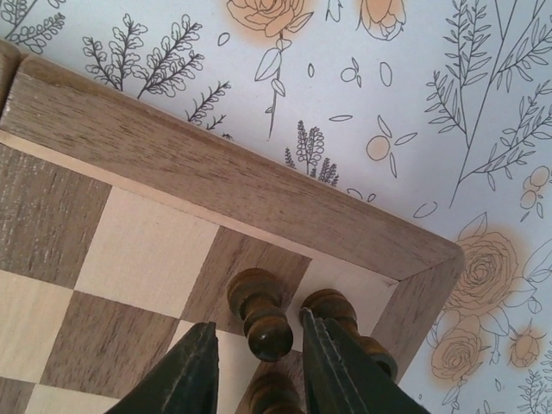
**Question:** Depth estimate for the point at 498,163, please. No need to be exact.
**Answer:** 15 cm.

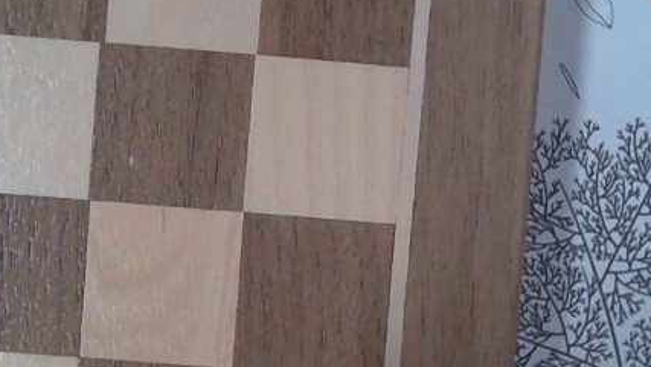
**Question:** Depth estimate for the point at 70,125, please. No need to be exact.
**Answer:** 13 cm.

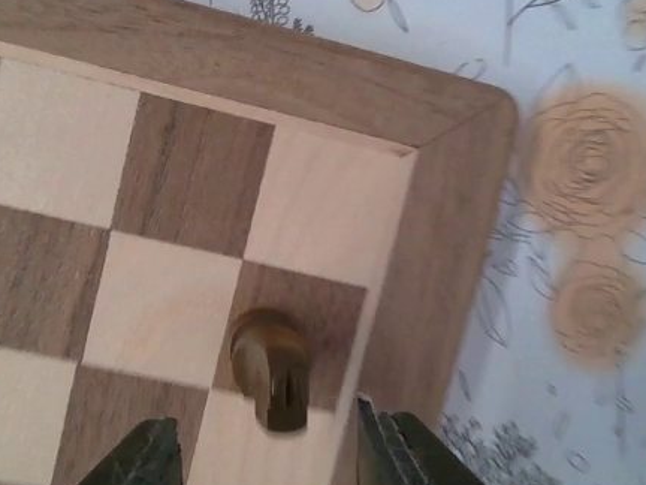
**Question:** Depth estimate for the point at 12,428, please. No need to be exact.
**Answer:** 14 cm.

